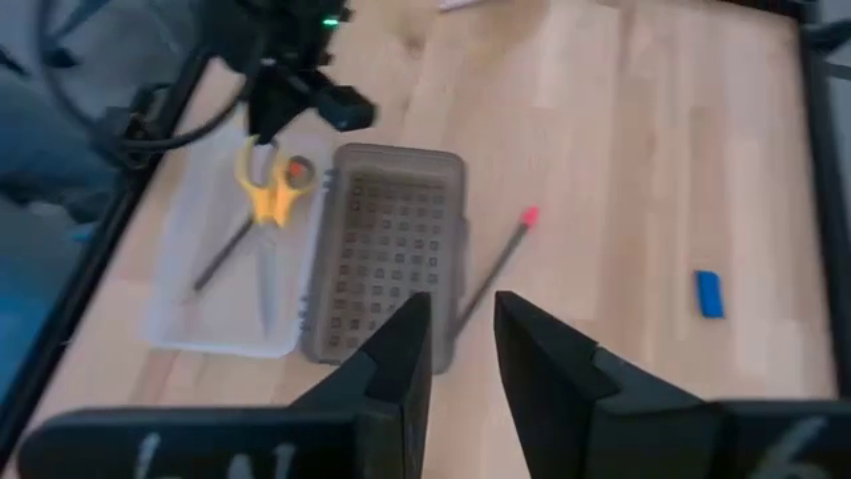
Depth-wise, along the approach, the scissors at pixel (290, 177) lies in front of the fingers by 34.2 centimetres.
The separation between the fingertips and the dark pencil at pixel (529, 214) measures 36.7 centimetres.
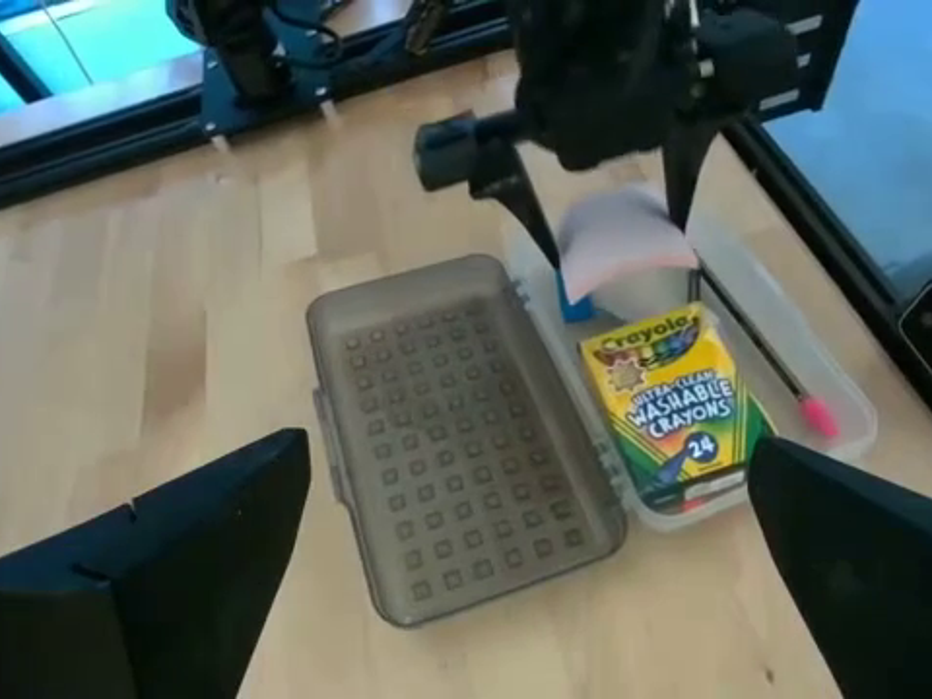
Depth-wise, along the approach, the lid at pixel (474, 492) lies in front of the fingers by 21.3 centimetres.
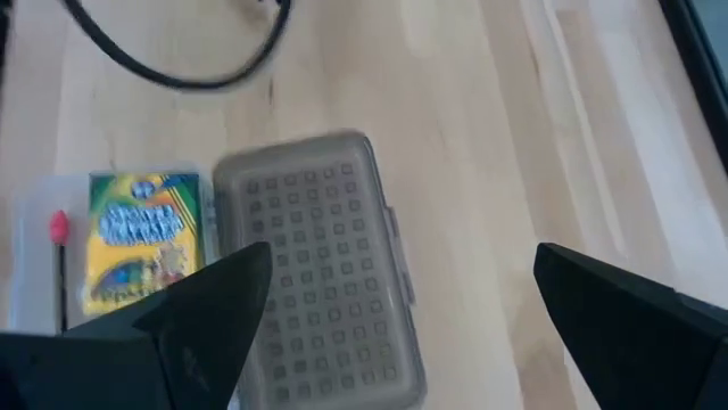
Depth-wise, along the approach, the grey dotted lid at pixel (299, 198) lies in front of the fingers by 20.8 centimetres.
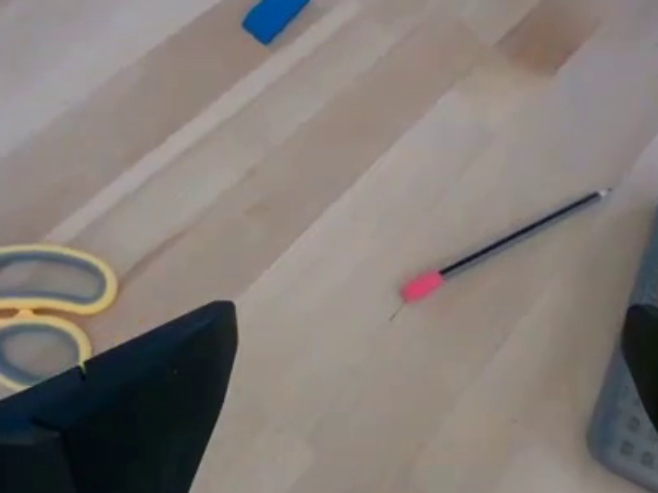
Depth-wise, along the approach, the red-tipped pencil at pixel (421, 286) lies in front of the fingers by 20.5 centimetres.
